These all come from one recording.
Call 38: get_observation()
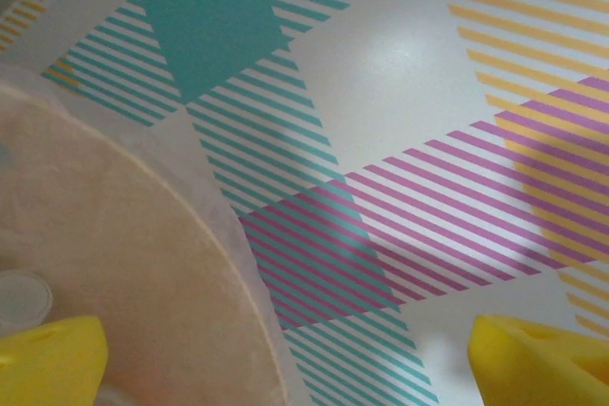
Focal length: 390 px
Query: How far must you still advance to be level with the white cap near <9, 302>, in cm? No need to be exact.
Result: 8
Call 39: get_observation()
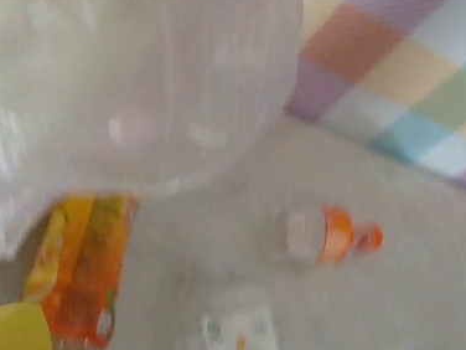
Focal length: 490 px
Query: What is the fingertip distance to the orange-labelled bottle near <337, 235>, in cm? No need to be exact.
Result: 38
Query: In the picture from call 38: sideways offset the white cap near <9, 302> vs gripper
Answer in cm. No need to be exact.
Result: 14 to the left
